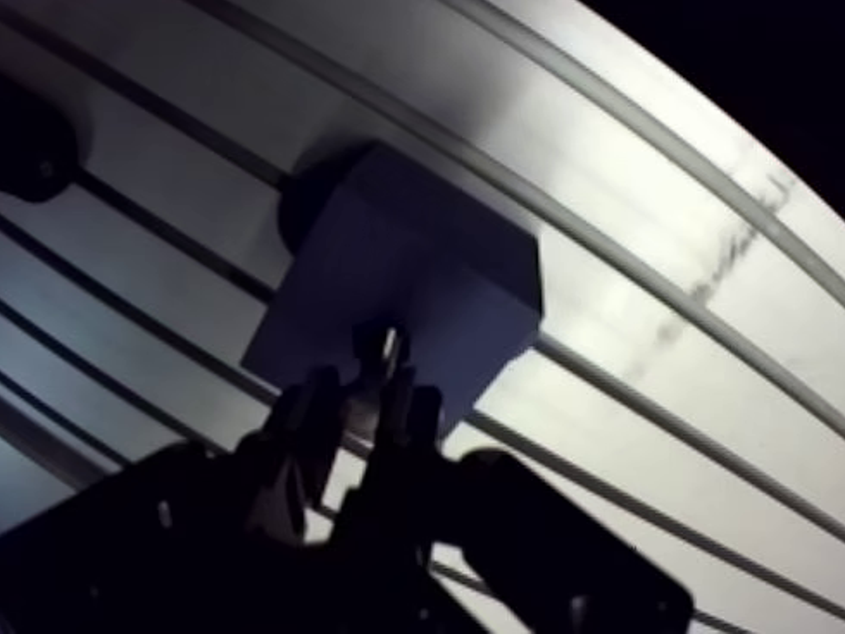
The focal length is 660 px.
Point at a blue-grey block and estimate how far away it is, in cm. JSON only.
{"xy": [411, 259], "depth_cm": 19.5}
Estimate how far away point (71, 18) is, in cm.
22.3
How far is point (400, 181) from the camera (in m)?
0.222
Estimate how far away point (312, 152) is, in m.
0.250
